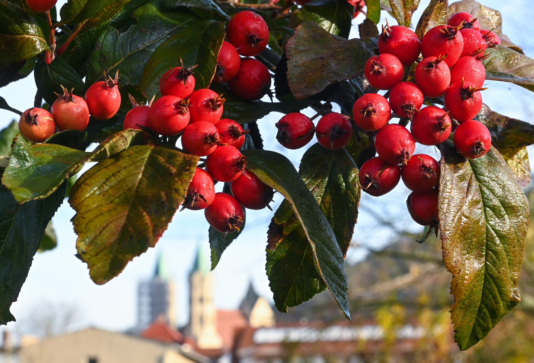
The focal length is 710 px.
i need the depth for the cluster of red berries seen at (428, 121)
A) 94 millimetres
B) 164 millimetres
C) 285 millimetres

C)

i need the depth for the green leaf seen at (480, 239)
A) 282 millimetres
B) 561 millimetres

A)

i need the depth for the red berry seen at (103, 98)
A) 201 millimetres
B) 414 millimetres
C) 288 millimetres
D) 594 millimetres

C)

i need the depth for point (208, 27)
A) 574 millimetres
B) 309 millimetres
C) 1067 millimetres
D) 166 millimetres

B)

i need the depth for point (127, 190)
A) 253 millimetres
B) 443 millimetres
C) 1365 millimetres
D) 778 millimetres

A)

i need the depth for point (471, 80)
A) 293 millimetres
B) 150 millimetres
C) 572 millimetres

A)

